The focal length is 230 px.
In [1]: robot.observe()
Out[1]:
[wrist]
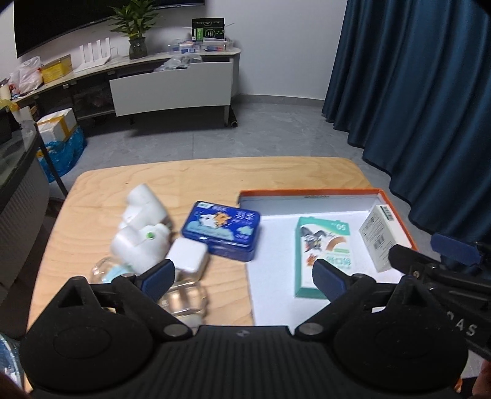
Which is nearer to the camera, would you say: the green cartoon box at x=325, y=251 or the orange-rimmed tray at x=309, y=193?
the green cartoon box
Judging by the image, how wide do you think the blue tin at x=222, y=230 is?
6.2 cm
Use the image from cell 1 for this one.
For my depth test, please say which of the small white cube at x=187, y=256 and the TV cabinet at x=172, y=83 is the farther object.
the TV cabinet
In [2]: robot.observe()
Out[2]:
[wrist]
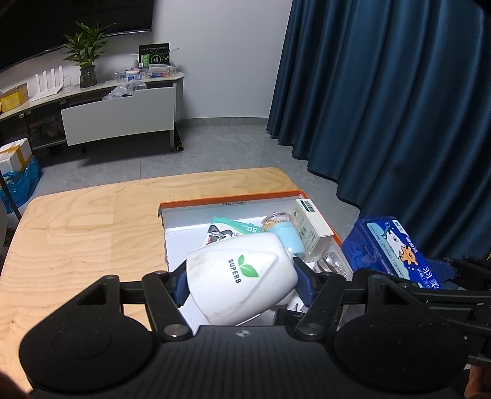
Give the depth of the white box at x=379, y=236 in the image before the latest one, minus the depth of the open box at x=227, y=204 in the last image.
-6.7 cm
